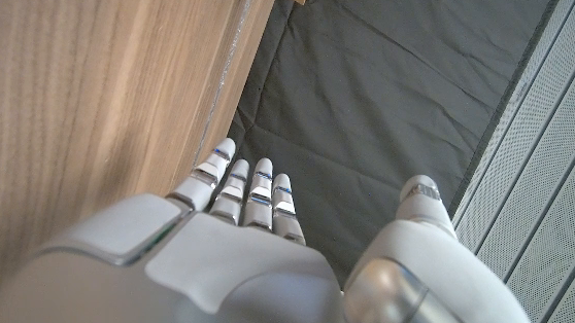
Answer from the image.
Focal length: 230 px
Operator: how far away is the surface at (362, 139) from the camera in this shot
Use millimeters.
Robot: Somewhere near 727 mm.
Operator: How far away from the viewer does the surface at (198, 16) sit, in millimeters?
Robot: Depth: 232 mm.
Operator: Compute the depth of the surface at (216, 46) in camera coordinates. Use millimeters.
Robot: 315 mm.
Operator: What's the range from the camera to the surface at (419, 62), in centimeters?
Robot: Roughly 72.7 cm.
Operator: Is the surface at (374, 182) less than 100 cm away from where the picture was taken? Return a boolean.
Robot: True
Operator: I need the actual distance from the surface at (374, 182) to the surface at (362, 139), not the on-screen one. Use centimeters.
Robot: roughly 14.0 cm
